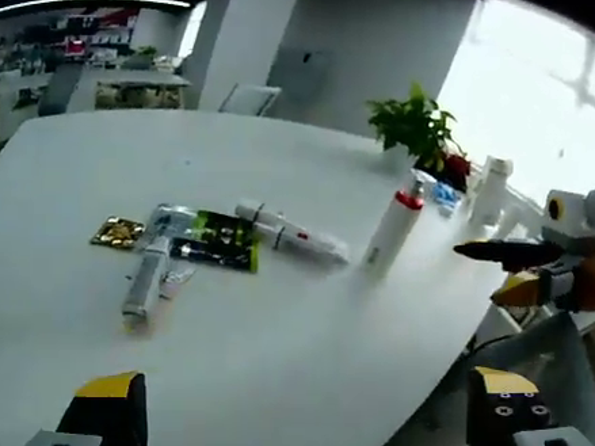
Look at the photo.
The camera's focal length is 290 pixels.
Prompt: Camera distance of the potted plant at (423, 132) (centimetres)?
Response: approximately 97.8 centimetres

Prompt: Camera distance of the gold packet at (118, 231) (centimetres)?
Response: approximately 32.6 centimetres

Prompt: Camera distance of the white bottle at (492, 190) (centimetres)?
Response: approximately 82.4 centimetres

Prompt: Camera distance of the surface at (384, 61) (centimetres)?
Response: approximately 241.6 centimetres

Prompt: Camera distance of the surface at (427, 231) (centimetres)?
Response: approximately 66.7 centimetres

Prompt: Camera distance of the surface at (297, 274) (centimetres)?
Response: approximately 36.8 centimetres

